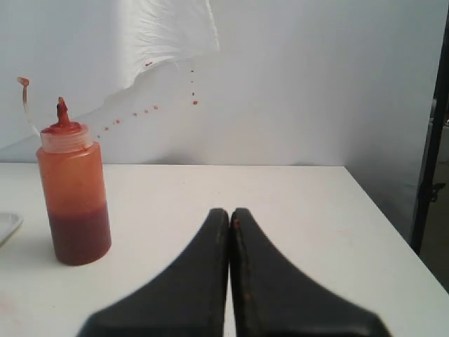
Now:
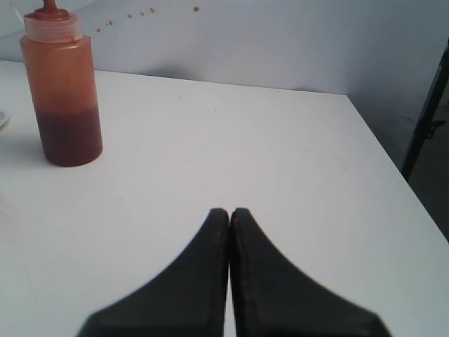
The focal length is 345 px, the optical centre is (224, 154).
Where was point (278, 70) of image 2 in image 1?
[275, 149]
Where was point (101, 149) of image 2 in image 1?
[110, 244]
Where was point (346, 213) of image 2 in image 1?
[357, 293]
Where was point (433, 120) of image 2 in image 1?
[433, 183]
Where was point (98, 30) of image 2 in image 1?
[106, 128]
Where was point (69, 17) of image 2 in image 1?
[80, 128]
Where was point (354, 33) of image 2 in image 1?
[341, 111]
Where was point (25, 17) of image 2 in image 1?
[42, 132]
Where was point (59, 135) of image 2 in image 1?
[70, 235]
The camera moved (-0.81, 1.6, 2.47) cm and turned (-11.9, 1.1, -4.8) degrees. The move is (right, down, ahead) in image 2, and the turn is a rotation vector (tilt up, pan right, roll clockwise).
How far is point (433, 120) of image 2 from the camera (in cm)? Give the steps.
Same point in image 1: (433, 183)
Lens distortion: small
Corrected for the turn = (433, 183) rotated by (11.9, -1.1, 4.8) degrees = (424, 128)
Shift in x = 424 - 433 = -9 px, too small to triangulate
Estimated depth ≈ 76.5 cm
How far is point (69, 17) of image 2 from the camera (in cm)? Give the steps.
Same point in image 1: (80, 128)
Lens distortion: small
Corrected for the turn = (80, 128) rotated by (11.9, -1.1, 4.8) degrees = (72, 40)
Shift in y = 40 - 17 = 23 px
Pixels from centre = 40 - 154 = -114 px
Depth = (focal length * move down - pixels from centre * move ahead) / shift = (345 * 1.6 - (-114) * 2.47) / 23 = (552 - (-281.58)) / 23 = 833.58 / 23 = 36.2 cm
